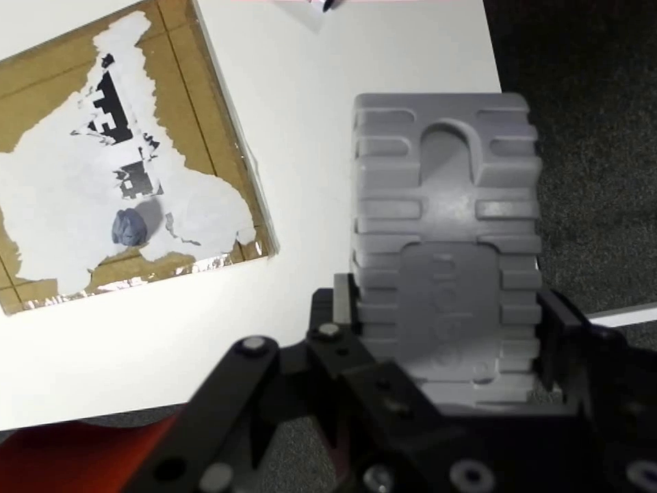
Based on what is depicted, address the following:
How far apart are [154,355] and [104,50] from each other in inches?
10.49

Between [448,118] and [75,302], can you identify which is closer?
[448,118]

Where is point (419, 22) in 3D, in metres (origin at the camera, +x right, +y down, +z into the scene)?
(0.062, -0.151, 0.312)

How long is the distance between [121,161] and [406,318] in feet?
1.086

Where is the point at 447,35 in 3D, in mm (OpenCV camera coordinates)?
(80, -141, 310)

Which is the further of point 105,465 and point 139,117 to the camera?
point 105,465

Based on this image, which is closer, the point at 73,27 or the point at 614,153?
the point at 73,27

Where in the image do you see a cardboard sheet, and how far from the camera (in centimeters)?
(178, 112), 36.8 centimeters

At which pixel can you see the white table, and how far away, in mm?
(304, 172), 362 mm

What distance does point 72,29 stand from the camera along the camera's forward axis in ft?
1.214

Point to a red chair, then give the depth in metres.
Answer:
[64,462], 0.662 metres

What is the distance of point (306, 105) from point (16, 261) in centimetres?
31.8

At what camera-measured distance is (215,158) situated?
372 millimetres

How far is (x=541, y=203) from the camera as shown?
3.351ft

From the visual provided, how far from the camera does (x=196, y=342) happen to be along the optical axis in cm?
43.1

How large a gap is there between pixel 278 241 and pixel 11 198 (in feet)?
0.818

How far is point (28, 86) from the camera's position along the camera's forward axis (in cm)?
39.2

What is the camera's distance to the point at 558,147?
98.1 cm

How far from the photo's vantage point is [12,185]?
42.4cm

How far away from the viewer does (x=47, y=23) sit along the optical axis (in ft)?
1.225
